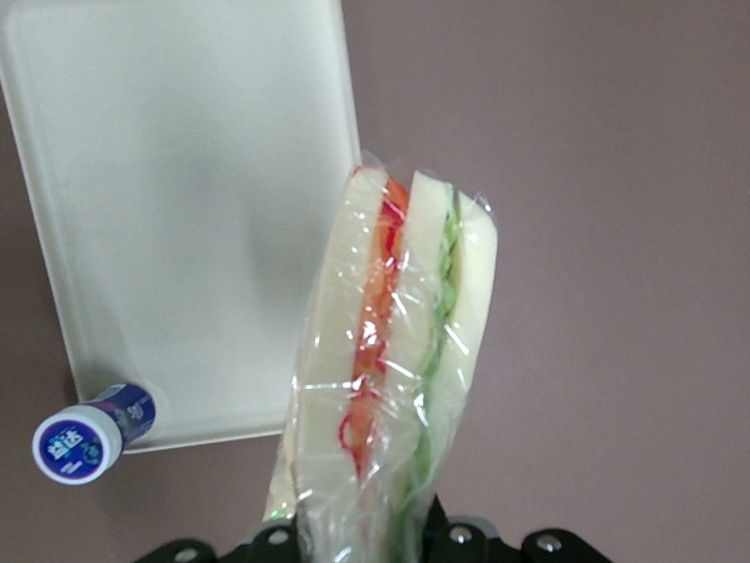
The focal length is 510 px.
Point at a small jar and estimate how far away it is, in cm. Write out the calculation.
Location: (81, 442)
Edge pixels: (81, 403), (111, 465)
Size in the image = sqrt((111 - 81)^2 + (465 - 403)^2) = 69 px
Real size: about 5.0 cm
Distance from the camera = focal length * real size / size in the image = 510 * 5.0 / 69 = 37.0 cm
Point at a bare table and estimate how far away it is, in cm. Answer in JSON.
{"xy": [641, 264], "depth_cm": 44.9}
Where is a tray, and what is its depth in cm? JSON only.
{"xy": [181, 198], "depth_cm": 41.7}
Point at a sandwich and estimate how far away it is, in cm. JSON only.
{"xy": [393, 357], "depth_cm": 12.9}
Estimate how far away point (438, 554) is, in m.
0.102
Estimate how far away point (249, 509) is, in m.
0.466
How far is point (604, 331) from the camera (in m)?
0.457
